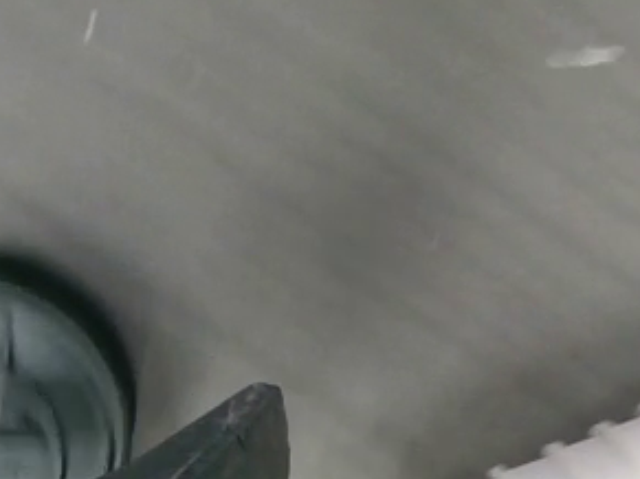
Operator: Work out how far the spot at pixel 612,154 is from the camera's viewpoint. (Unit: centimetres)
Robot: 31
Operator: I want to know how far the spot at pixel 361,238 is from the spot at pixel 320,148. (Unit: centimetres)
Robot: 3
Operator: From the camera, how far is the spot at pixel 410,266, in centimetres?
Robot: 31
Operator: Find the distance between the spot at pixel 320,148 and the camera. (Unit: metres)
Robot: 0.32
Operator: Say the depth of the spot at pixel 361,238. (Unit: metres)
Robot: 0.31
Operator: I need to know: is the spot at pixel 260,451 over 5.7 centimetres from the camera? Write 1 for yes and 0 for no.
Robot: 1
